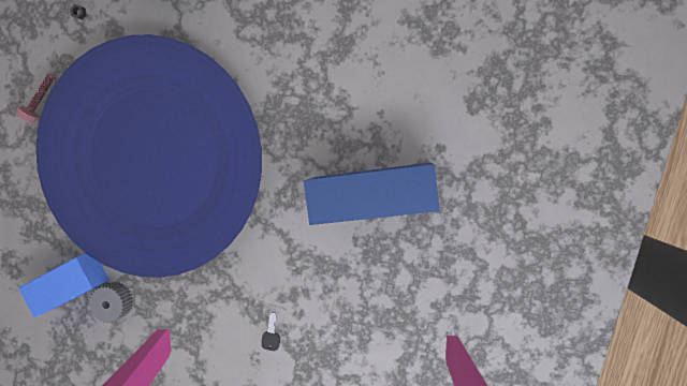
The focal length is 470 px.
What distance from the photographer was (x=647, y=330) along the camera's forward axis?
1295 mm

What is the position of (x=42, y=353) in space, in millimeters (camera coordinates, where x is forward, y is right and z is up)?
(526, -340, -181)

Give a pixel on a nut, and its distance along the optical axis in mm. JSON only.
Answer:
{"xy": [75, 10], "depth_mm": 478}

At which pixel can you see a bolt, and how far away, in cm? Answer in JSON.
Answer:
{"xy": [30, 109], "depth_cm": 48.6}

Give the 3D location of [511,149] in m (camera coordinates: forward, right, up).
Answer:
(0.434, 0.156, 0.040)

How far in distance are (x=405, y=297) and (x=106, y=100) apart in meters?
0.364

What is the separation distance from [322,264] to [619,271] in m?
0.279

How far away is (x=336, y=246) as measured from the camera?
18.37 inches

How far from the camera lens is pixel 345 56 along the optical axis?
44.7 cm

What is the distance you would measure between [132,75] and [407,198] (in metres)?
0.303

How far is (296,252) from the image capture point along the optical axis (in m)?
0.473

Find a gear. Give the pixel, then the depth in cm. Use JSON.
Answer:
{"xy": [111, 301], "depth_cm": 48.7}

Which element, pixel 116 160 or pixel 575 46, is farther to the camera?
pixel 116 160

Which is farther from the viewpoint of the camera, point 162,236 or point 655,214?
point 655,214

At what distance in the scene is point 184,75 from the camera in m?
0.460

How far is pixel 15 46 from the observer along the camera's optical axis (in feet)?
1.623

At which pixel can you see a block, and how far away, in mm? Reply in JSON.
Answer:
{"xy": [371, 194], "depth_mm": 400}

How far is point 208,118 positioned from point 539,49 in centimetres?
32.0

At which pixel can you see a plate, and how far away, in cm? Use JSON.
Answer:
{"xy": [148, 156], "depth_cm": 48.1}

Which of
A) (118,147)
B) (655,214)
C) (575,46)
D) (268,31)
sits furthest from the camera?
(655,214)

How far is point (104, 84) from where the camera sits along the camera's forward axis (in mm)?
474

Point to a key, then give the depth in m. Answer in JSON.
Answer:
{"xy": [271, 335], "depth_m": 0.482}

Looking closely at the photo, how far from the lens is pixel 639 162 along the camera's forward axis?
0.420 m
